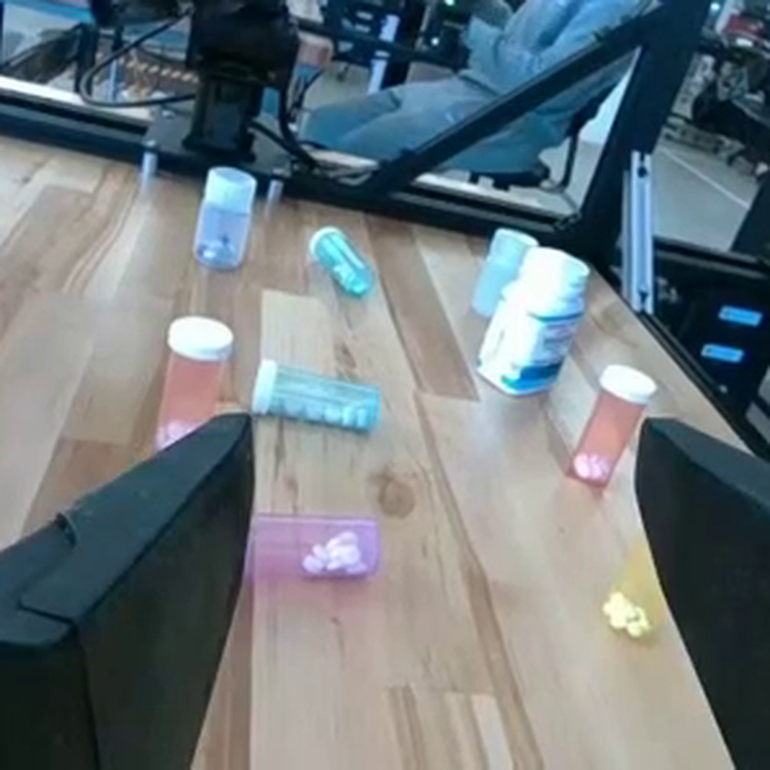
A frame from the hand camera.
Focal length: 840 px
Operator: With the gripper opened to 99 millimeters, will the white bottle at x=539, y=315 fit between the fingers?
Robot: yes
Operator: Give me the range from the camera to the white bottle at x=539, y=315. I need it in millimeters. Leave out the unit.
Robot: 494
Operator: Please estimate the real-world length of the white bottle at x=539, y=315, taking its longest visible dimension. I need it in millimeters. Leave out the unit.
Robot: 91
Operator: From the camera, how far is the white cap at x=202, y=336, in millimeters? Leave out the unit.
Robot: 352
